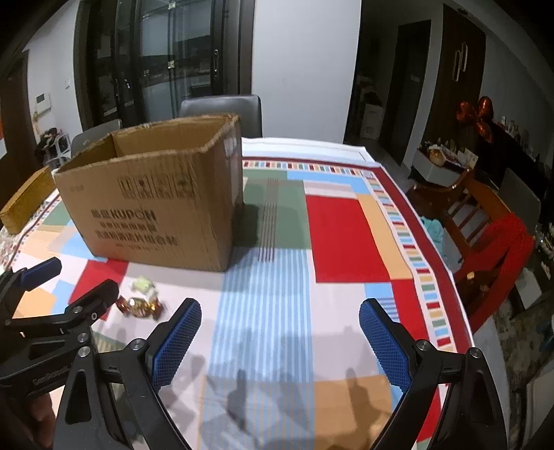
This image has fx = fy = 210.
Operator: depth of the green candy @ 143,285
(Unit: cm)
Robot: roughly 21.6 centimeters
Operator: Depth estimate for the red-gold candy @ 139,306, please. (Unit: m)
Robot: roughly 0.189 meters
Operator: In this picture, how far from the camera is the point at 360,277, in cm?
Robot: roughly 25.3 centimeters
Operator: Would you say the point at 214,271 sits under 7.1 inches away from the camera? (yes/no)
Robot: no
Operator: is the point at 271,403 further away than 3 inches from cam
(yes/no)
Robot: yes
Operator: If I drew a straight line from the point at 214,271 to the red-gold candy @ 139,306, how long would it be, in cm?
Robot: roughly 10.2 centimeters
